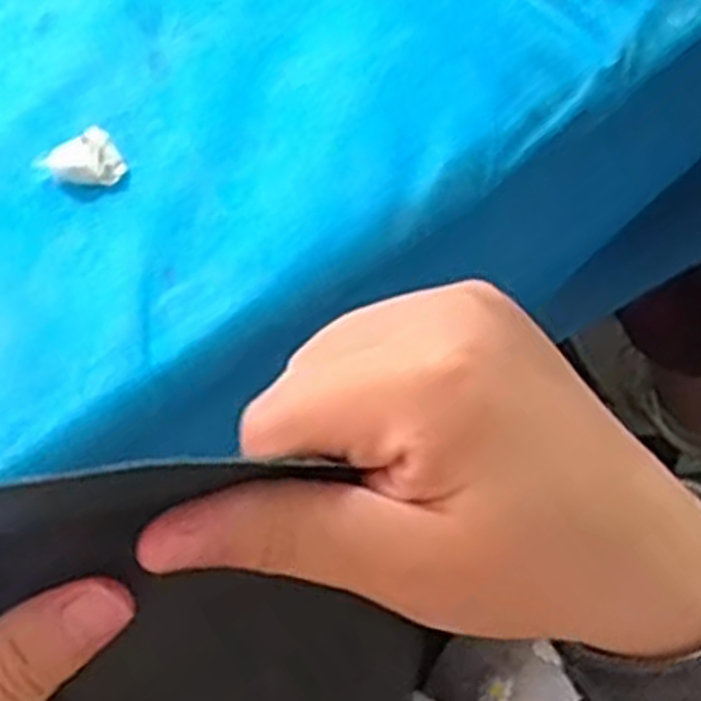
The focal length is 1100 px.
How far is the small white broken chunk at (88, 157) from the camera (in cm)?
43.5
